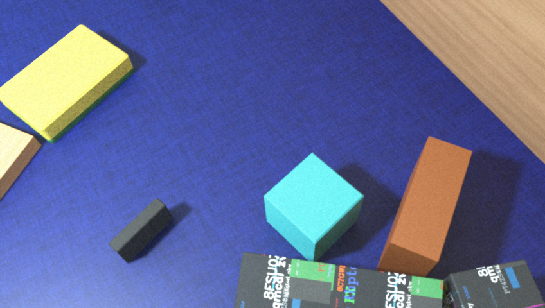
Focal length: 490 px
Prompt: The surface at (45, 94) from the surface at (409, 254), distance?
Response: 0.360 meters

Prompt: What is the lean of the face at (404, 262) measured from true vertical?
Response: 0 deg

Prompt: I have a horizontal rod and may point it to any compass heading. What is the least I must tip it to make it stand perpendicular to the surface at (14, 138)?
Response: 90 deg

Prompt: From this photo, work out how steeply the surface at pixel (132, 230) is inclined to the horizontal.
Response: 0 deg

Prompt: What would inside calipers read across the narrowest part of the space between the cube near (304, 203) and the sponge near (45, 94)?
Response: 0.212 meters

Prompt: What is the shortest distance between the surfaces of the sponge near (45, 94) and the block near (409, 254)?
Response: 0.296 meters

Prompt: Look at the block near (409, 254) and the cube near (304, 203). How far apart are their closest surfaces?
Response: 0.029 meters

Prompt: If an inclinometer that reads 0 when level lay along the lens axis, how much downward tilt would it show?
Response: 61 deg

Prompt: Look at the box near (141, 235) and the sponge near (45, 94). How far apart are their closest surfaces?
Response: 0.134 meters

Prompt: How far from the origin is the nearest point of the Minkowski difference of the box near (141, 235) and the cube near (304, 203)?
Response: 0.082 meters

